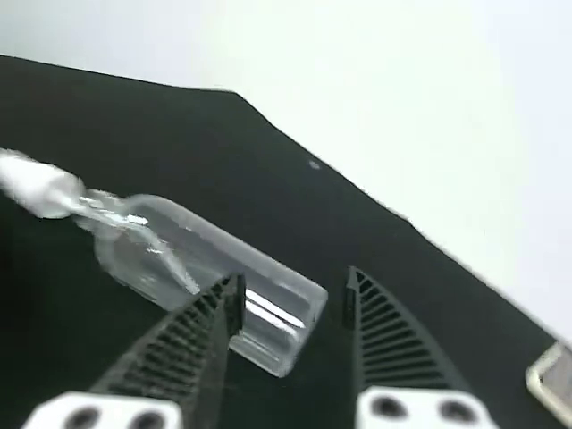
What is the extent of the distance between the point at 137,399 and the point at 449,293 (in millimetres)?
281

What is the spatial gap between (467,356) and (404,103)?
0.821 ft

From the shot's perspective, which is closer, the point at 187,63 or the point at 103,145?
the point at 103,145

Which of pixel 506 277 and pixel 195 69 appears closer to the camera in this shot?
pixel 506 277

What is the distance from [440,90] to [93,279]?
0.343 metres

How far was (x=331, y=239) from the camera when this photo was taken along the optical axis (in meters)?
0.300

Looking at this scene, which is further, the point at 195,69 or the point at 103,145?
the point at 195,69

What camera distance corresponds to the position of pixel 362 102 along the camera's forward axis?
431 mm

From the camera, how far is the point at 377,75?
417 mm

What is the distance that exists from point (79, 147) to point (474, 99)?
32.7cm

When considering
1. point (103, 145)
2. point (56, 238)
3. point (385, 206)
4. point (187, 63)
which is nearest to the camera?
point (56, 238)

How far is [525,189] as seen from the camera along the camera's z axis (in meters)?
0.351

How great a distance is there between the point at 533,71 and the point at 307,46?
0.741 feet

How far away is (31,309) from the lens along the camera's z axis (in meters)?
0.152

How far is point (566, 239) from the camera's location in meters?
0.337

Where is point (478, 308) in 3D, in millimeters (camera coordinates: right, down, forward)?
(150, 75, 310)

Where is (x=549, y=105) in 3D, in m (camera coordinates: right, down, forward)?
(0.220, -0.086, 0.334)

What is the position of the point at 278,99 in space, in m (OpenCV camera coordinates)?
(-0.004, -0.134, 0.491)

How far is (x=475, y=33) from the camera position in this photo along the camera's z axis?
0.358 metres

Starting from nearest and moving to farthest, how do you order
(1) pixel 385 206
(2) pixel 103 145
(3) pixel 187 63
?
(2) pixel 103 145
(1) pixel 385 206
(3) pixel 187 63

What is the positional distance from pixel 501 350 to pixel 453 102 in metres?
0.222

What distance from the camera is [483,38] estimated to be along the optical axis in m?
0.355

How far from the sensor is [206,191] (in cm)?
28.2
